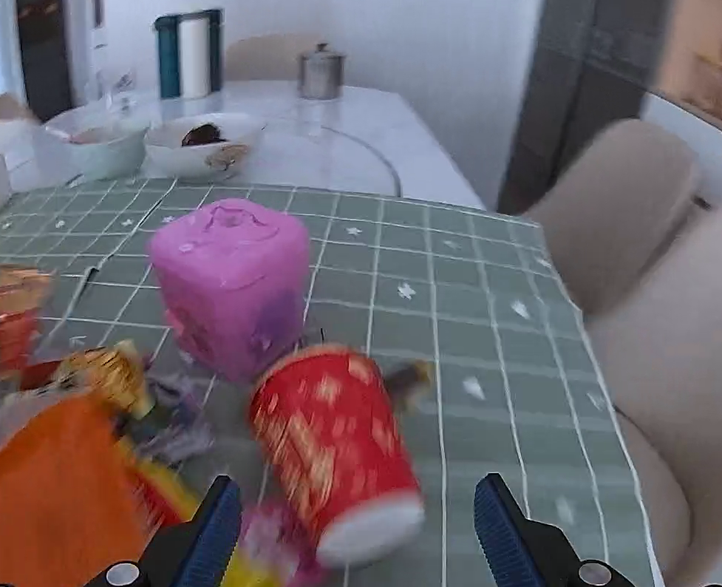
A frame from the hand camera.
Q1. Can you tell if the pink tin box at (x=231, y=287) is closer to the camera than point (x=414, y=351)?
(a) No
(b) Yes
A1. (b) Yes

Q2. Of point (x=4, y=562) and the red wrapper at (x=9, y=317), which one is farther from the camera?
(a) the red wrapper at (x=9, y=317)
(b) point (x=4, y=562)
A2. (a) the red wrapper at (x=9, y=317)

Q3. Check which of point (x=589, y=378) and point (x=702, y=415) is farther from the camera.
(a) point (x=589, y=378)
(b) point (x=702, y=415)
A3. (b) point (x=702, y=415)

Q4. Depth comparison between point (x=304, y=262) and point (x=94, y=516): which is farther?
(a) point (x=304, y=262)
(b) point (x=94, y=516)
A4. (a) point (x=304, y=262)

